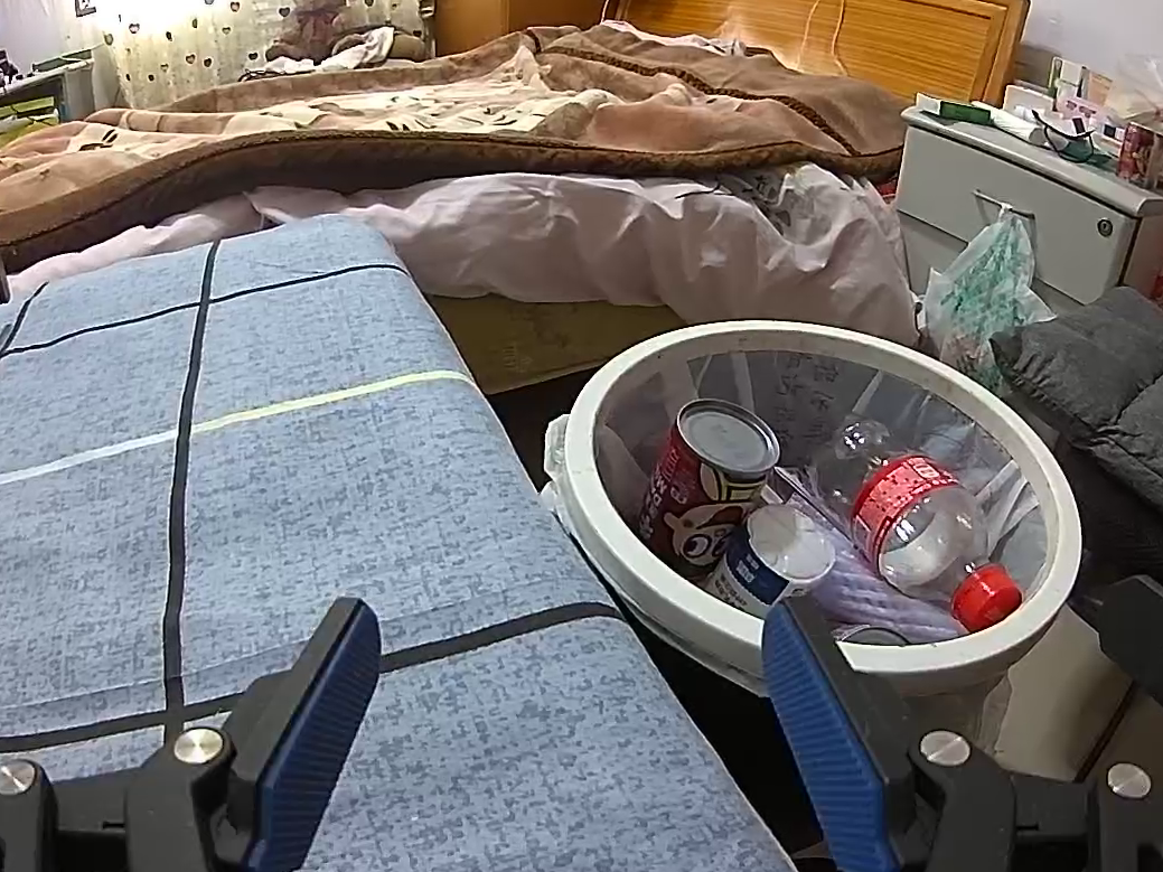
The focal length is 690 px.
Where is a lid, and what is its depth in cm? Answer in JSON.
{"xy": [991, 594], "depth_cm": 24.1}
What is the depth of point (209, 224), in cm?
61.9
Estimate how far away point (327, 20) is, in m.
2.164
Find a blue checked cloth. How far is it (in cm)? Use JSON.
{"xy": [58, 549], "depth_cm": 22.0}
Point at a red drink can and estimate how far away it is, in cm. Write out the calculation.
Pixel: (711, 472)
Endpoints: (658, 464), (753, 506)
Size in the image = √((753 - 658)² + (506 - 464)²) = 104 px
True size ≈ 4.7 cm
Depth = focal length · true size / size in the image = 690 · 4.7 / 104 = 31.2 cm
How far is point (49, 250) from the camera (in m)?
0.573
